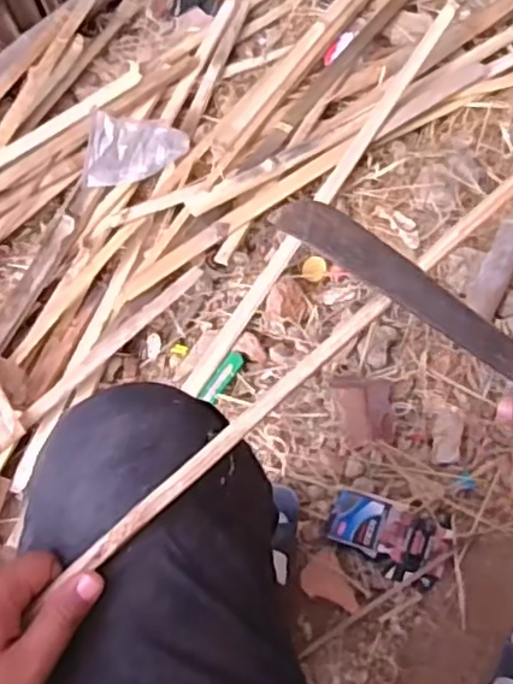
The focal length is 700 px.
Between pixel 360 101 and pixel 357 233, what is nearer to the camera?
pixel 357 233

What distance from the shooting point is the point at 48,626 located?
0.426 m

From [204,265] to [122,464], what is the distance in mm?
556

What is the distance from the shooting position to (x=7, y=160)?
1057 mm

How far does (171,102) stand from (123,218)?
0.234m

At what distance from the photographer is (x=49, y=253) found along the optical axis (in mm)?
1023

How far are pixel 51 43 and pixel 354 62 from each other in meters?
0.500

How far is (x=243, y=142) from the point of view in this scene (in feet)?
3.504

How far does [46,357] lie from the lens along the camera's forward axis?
3.187 ft

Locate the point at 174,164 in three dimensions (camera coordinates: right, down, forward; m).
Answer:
(-0.125, -0.272, 1.066)

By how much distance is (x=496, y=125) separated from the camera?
41.47 inches

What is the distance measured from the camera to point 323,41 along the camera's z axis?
1.168 meters

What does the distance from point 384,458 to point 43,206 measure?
0.624 metres

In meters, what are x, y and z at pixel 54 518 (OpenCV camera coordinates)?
(-0.131, 0.114, 0.475)

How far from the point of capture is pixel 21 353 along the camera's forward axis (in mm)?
970

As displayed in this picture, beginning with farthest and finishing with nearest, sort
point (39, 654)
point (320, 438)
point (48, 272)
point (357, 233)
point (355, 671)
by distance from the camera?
1. point (48, 272)
2. point (320, 438)
3. point (355, 671)
4. point (357, 233)
5. point (39, 654)

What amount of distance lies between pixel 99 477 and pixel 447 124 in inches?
33.24

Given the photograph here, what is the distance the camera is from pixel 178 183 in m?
1.046

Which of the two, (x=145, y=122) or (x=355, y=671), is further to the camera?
(x=145, y=122)

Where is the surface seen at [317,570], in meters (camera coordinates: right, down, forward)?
(0.074, 0.271, 0.851)

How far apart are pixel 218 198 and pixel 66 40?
426 millimetres

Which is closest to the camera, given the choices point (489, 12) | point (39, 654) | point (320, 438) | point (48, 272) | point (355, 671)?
point (39, 654)

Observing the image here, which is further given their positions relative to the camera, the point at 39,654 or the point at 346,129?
the point at 346,129
